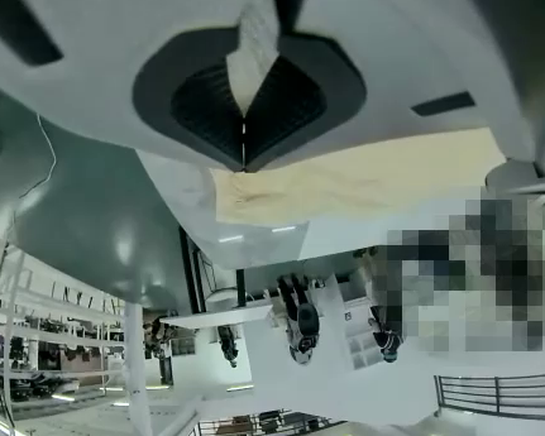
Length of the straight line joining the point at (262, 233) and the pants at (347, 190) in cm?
19.6 centimetres.
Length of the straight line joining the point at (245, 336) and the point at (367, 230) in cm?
370.3 centimetres.
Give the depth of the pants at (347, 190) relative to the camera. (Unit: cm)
35.2 centimetres.
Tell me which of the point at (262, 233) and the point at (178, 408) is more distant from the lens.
The point at (178, 408).
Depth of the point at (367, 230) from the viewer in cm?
55.0 centimetres.
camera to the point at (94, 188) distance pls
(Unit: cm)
95.5 centimetres.
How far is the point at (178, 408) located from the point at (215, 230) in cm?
575.6 centimetres.
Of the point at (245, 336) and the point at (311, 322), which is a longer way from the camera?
The point at (245, 336).
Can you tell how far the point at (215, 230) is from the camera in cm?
38.0 centimetres.
